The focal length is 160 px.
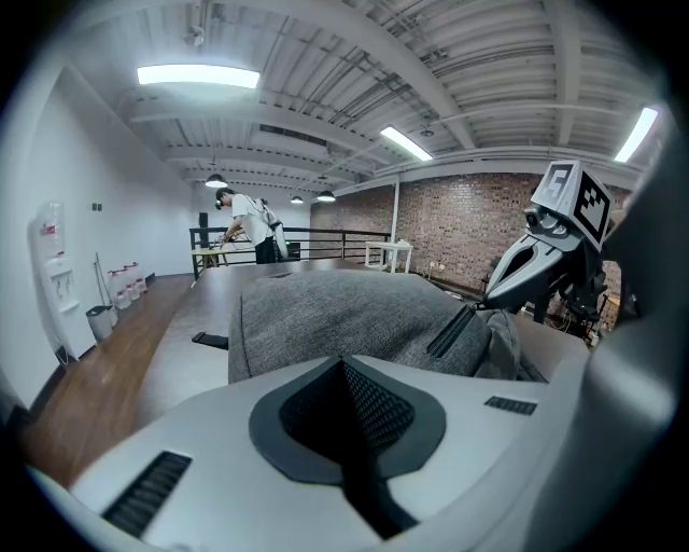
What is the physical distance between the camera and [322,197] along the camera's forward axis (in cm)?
461.5

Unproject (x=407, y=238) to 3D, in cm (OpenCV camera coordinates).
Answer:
(176.2, -85.3, 404.9)

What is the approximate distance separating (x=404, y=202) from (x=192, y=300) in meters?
4.611

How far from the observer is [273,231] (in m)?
1.927

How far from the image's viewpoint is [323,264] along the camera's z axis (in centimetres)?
84.3

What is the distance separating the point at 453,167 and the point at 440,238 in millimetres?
1644

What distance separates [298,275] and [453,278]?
3.919 meters

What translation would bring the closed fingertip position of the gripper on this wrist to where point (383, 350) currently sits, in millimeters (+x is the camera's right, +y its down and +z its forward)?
(26, 10, 9)

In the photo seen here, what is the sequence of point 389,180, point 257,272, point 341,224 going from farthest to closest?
1. point 341,224
2. point 389,180
3. point 257,272

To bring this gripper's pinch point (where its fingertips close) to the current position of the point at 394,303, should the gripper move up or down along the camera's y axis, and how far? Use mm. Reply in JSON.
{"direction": "up", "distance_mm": 22}

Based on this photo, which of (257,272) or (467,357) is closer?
(467,357)

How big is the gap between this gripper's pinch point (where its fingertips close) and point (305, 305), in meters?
0.057

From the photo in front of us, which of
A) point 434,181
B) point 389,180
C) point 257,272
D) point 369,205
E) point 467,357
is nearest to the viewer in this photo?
point 467,357

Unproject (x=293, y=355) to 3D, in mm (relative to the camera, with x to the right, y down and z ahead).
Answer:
(-37, 66, 117)

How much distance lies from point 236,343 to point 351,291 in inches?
4.68

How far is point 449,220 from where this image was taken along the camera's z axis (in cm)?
311.4

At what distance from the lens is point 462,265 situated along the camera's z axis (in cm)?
298.4

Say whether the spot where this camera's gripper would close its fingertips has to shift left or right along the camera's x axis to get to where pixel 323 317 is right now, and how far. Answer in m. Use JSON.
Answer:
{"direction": "left", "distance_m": 0.023}

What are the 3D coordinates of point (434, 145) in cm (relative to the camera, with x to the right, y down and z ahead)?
(199.6, -268.3, 265.0)

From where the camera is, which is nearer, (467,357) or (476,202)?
(467,357)

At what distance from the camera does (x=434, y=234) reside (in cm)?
344.8

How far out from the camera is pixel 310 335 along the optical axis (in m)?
0.117

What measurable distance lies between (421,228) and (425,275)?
1.174 meters

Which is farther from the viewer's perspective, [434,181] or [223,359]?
[434,181]

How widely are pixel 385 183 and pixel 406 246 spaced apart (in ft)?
7.679

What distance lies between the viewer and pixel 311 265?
79.5 centimetres

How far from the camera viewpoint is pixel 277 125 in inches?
79.58
